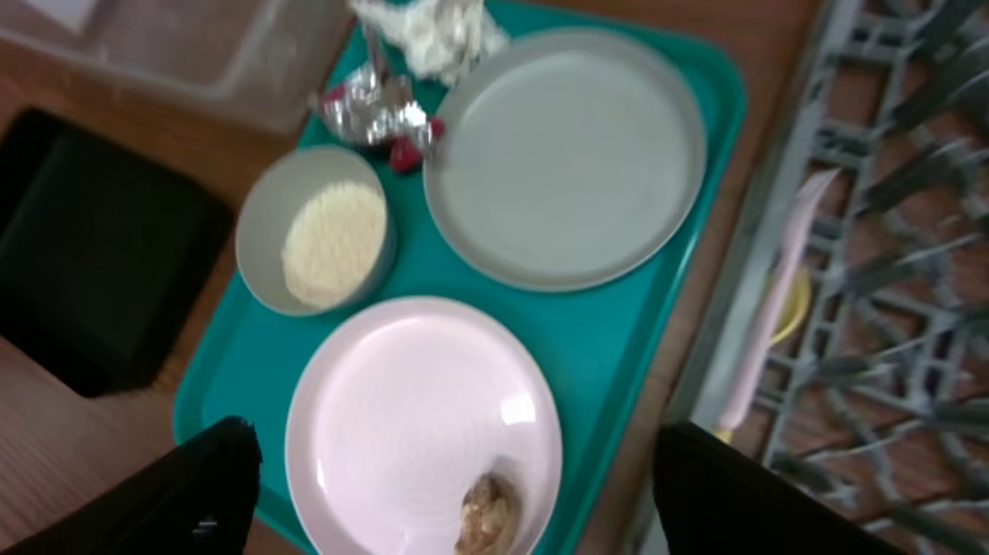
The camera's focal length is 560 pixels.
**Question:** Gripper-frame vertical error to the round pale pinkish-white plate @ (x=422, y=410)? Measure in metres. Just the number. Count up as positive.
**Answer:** -0.184

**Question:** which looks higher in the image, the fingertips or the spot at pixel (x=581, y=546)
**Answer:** The fingertips

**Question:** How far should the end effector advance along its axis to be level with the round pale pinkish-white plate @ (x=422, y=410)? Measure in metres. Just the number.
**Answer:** 0.220

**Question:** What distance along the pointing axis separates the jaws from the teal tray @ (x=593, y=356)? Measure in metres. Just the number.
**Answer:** 0.220

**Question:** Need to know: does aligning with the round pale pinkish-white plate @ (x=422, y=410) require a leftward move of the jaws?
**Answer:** Yes

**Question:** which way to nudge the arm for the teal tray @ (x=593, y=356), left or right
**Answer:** right

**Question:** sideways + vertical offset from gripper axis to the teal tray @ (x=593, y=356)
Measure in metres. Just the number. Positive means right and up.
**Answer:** (0.086, -0.139)

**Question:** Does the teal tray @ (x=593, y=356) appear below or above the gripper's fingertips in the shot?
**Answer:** Above

